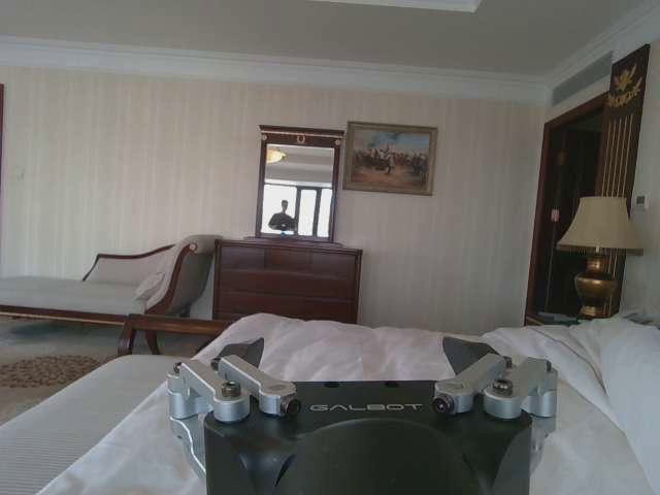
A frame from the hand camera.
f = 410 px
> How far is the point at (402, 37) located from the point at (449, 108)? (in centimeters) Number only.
84
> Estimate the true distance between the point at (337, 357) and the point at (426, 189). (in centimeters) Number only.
271
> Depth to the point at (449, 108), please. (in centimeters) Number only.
361
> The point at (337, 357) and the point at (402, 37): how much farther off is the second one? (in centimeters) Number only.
183
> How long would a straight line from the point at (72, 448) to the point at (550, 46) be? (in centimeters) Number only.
366
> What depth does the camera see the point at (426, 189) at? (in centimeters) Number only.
364
